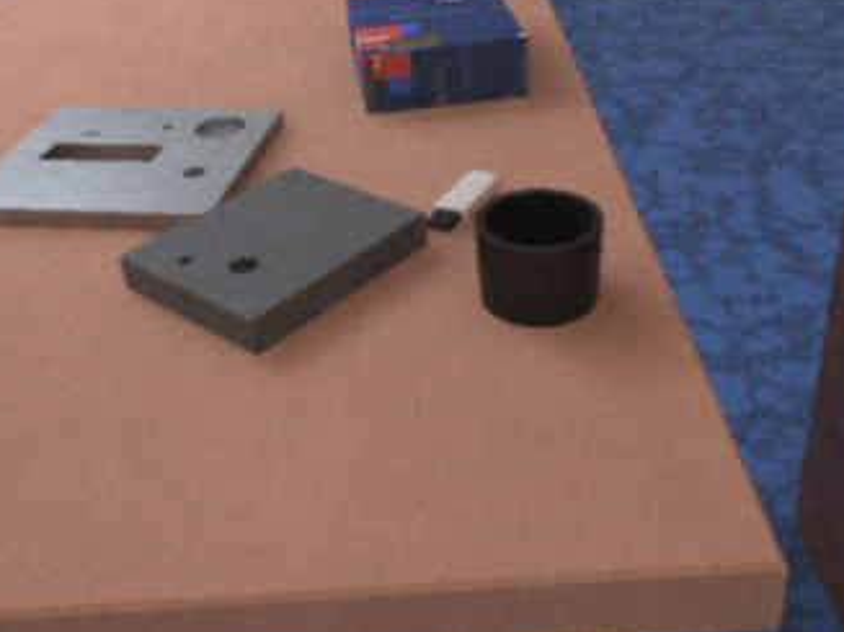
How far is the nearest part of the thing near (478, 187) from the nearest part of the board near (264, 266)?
1 centimeter

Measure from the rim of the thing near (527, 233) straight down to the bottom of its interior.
3 centimeters

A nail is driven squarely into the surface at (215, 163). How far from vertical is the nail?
2 degrees

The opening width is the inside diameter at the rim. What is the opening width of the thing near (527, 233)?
4 centimeters

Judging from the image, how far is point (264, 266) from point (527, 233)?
11 centimeters

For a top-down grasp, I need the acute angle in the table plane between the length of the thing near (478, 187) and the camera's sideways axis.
62 degrees

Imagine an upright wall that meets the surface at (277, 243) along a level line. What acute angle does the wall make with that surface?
90 degrees

